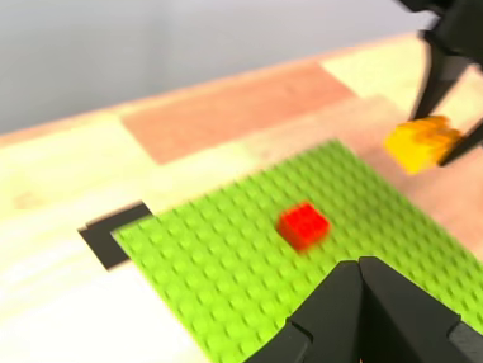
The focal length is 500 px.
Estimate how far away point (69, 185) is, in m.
0.40
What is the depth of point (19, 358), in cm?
29.7
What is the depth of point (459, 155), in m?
0.36
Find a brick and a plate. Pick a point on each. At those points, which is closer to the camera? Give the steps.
Brick: at (422, 142), depth ≈ 34.6 cm
Plate: at (240, 267), depth ≈ 38.7 cm
Comparison: 34.6 < 38.7
Answer: brick
